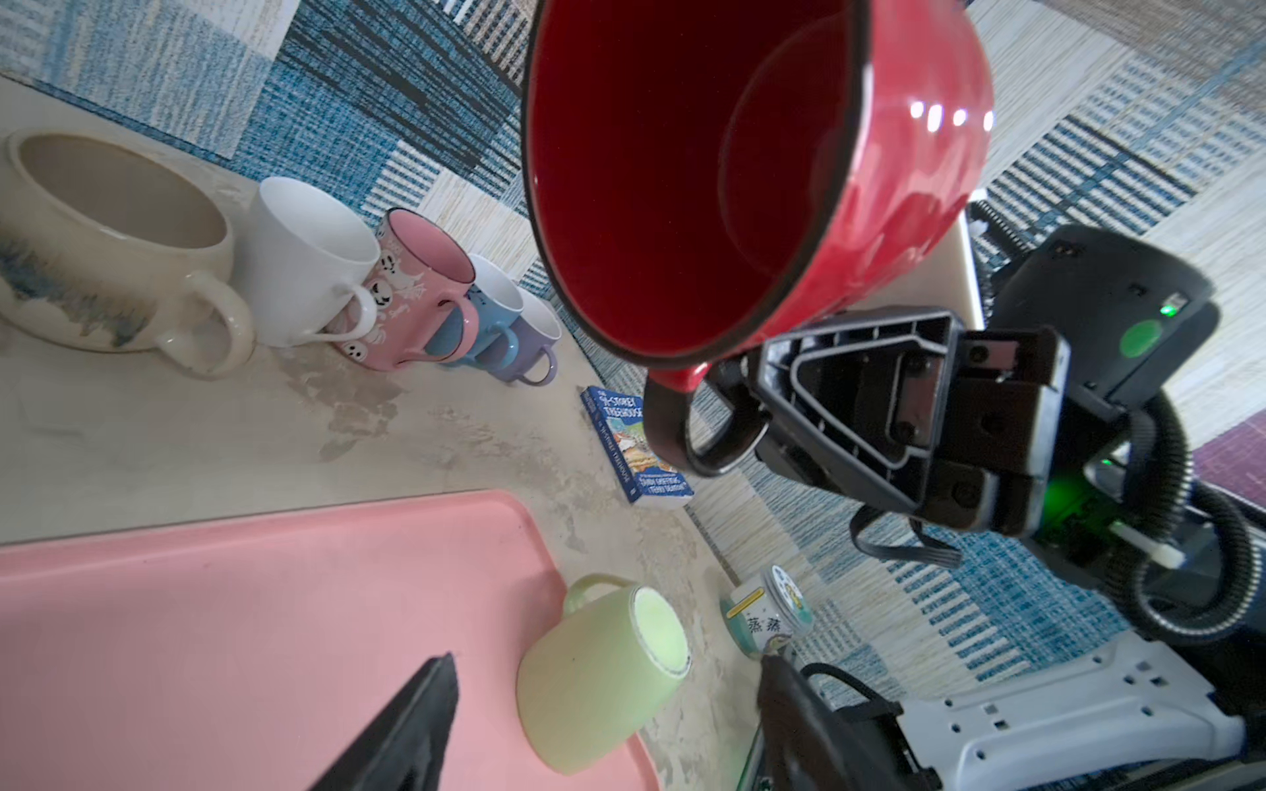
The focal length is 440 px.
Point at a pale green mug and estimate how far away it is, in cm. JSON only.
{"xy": [608, 666], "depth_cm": 27.5}
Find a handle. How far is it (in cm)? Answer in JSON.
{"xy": [178, 344], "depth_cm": 26.1}
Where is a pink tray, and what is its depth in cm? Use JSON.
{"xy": [204, 652], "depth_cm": 20.9}
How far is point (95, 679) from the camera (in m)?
0.18
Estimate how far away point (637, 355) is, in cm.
9.9
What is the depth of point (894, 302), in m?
0.18
